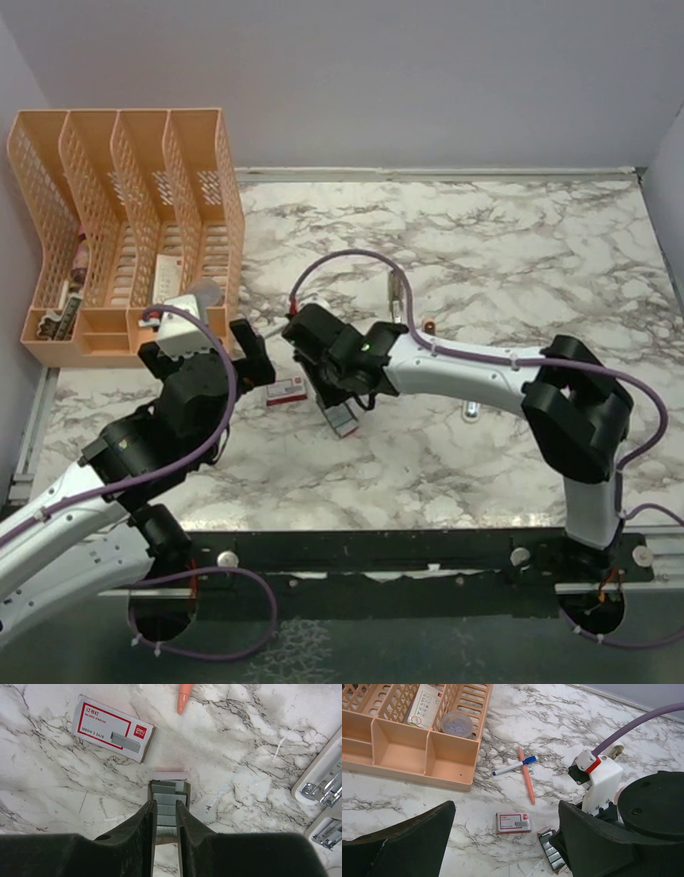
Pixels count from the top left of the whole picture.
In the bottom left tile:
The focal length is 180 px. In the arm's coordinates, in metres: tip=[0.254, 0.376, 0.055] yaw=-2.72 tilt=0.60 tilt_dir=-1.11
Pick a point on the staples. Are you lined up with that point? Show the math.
Staples: at (169, 794)
Where the gripper would land if lowered straight down: (167, 791)
Gap right in the picture ≈ 0.002 m
Gap up in the picture ≈ -0.003 m
Picture right, in the arm's axes = (cos(yaw), sin(yaw)) = (cos(-2.72), sin(-2.72)) = (-0.912, -0.409)
Picture up, in the arm's axes = (-sin(yaw), cos(yaw)) = (0.409, -0.912)
Move = gap right × picture right + gap up × picture up = 0.002 × (-0.912, -0.409) + (-0.003) × (0.409, -0.912) = (-0.003, 0.002) m
New position = tip + move = (0.254, 0.376) + (-0.003, 0.002) = (0.251, 0.378) m
Length of the move = √((-0.003)² + 0.002²) = 0.004 m
Lined up (within 0.02 m)? 0.004 < 0.02, so yes
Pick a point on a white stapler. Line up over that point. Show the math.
White stapler: at (320, 786)
Where the gripper would land if lowered straight down: (167, 791)
Gap right in the picture ≈ 0.144 m
Gap up in the picture ≈ 0.009 m
Picture right, in the arm's axes = (cos(yaw), sin(yaw)) = (cos(-2.72), sin(-2.72)) = (-0.912, -0.409)
Picture up, in the arm's axes = (-sin(yaw), cos(yaw)) = (0.409, -0.912)
Move = gap right × picture right + gap up × picture up = 0.144 × (-0.912, -0.409) + 0.009 × (0.409, -0.912) = (-0.128, -0.067) m
New position = tip + move = (0.254, 0.376) + (-0.128, -0.067) = (0.126, 0.309) m
Length of the move = √((-0.128)² + (-0.067)²) = 0.144 m
Lined up before moving (within 0.02 m)? 0.144 ≥ 0.02, so no
